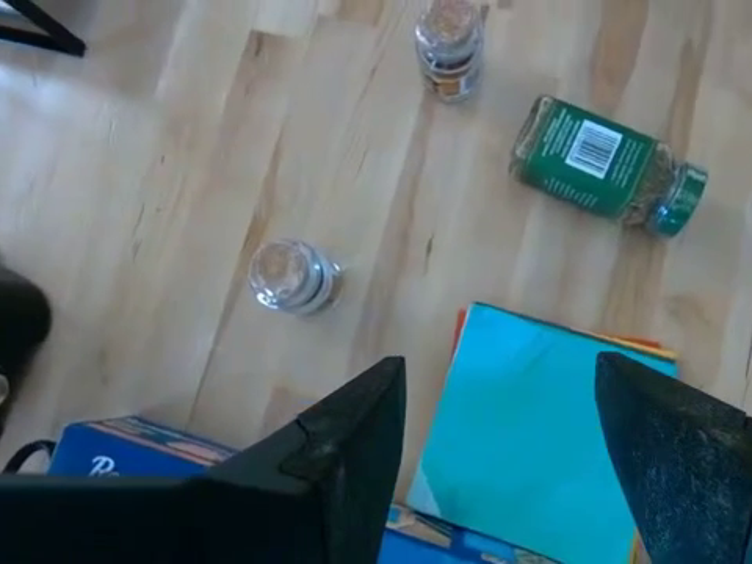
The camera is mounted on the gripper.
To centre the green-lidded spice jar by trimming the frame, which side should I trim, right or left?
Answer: left
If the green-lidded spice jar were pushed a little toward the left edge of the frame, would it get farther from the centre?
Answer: no
